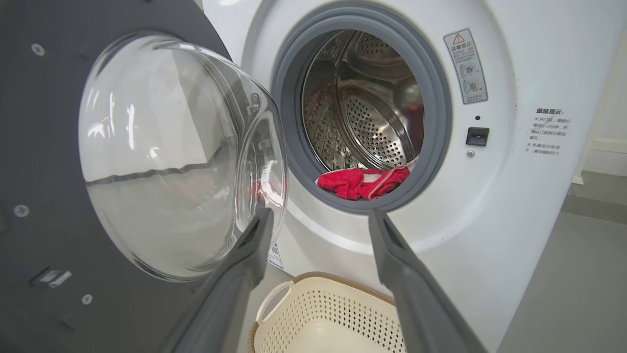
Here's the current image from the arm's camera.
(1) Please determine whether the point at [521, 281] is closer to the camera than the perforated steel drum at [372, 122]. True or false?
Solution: true
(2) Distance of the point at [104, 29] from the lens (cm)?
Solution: The camera depth at the point at [104, 29] is 18.4 centimetres.
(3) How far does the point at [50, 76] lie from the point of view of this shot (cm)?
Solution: Along the camera's viewing axis, the point at [50, 76] is 14.8 centimetres out.
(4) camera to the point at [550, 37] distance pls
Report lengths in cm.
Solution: The depth of the point at [550, 37] is 19.7 centimetres.
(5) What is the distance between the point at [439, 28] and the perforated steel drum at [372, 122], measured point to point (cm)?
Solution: Taking depth into account, the point at [439, 28] and the perforated steel drum at [372, 122] are 48.8 centimetres apart.
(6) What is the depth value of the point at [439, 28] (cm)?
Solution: The depth of the point at [439, 28] is 25.9 centimetres.
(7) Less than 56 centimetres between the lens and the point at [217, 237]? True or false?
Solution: true
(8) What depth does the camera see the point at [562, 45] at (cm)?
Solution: Looking through the camera, the point at [562, 45] is about 19.4 centimetres away.
